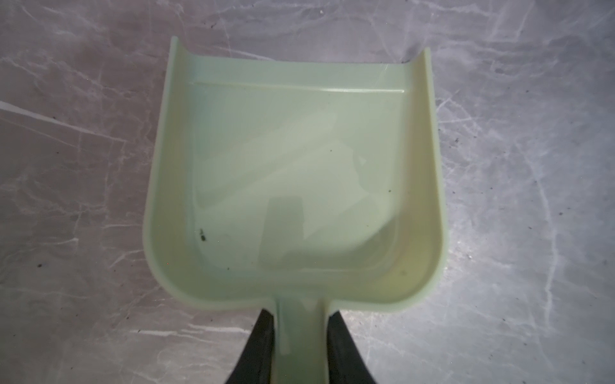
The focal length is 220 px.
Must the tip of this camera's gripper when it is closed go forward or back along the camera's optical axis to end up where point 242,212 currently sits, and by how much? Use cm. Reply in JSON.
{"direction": "forward", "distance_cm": 2.1}

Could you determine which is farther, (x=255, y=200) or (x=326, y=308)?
(x=255, y=200)

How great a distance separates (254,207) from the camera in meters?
0.116

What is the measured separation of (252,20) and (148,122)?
8.6 cm

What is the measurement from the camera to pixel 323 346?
76mm

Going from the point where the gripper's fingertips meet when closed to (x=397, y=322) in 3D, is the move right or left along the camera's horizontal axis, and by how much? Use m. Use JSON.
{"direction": "right", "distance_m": 0.058}

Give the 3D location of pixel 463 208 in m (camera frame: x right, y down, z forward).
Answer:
(0.091, 0.011, 0.119)

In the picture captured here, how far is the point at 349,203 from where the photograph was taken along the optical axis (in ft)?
0.375

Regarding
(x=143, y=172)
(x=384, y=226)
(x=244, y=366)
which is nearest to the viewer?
(x=244, y=366)

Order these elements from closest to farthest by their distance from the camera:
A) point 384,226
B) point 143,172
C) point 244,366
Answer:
point 244,366 < point 384,226 < point 143,172

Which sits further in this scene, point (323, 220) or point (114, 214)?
point (114, 214)

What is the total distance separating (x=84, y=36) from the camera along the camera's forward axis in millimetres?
136

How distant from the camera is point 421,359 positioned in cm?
12.4

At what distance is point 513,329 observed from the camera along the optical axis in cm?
11.9

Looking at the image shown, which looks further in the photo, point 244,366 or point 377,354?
point 377,354

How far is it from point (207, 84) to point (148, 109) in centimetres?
4.6

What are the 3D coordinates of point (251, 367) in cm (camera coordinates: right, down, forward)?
(-1.3, 4.7, 6.0)

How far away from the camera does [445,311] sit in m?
0.122

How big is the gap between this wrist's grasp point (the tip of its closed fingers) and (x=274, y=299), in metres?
0.021

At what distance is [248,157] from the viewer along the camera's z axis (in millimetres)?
118

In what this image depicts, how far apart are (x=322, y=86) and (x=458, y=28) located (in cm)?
7.9

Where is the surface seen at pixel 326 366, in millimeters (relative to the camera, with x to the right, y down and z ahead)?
(9, 58, 74)

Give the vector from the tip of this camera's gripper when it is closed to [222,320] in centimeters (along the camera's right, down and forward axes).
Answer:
(-4.7, 2.6, 4.0)

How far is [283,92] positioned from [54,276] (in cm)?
18.9

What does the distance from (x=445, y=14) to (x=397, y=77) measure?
40mm

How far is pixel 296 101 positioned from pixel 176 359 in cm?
16.7

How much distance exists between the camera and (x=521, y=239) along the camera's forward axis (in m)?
0.117
